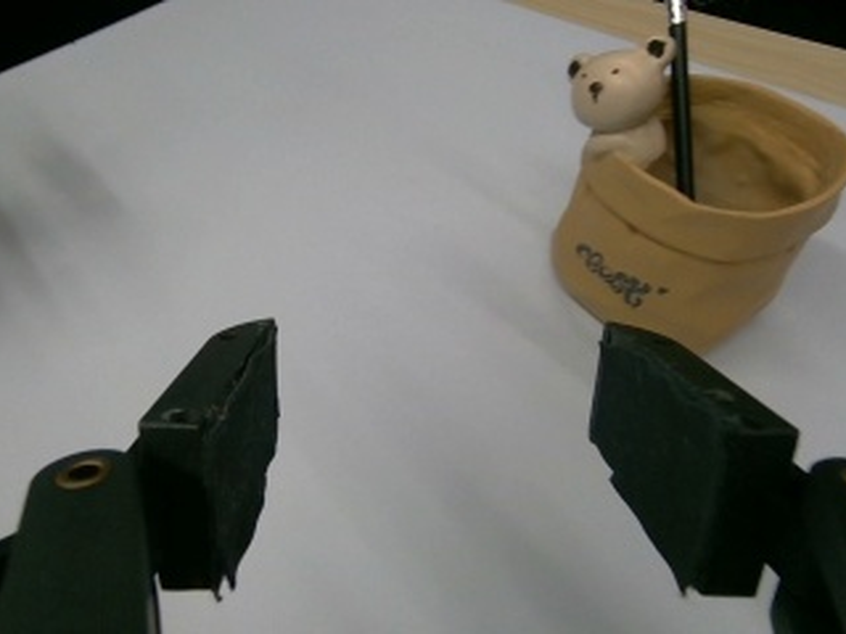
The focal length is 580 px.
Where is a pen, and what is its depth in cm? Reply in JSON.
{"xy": [678, 91], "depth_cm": 19.1}
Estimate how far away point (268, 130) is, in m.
0.362
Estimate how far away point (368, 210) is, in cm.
30.1
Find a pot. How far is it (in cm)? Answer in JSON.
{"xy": [699, 220], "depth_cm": 16.8}
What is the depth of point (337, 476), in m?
0.213
